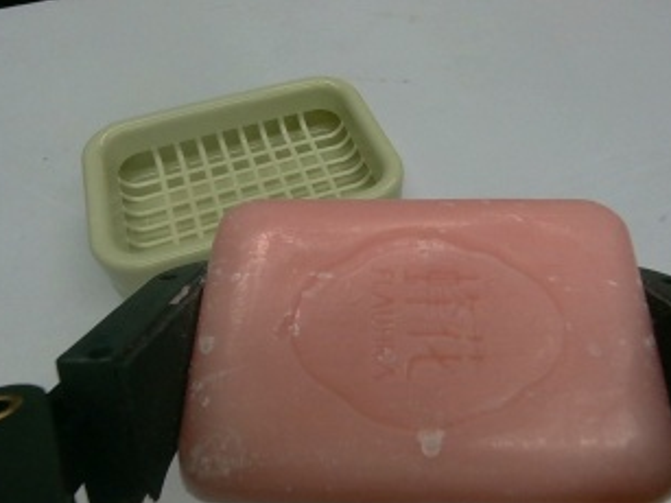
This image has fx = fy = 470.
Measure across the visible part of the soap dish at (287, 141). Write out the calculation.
True span ≈ 12.1 cm
Edges: (88, 221), (371, 117)
Apparent span = √((371 − 88)² + (221 − 117)²) = 302 px
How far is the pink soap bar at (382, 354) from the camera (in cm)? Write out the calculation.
True span ≈ 7.4 cm
Edges: (195, 354), (656, 354)
Apparent span = 656 − 195 = 461 px
Distance = focal length × true span ÷ apparent span = 470 × 7.4 ÷ 461 = 7.5 cm
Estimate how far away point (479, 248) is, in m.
0.08
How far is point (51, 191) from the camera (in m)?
0.22
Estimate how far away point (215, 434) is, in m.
0.07
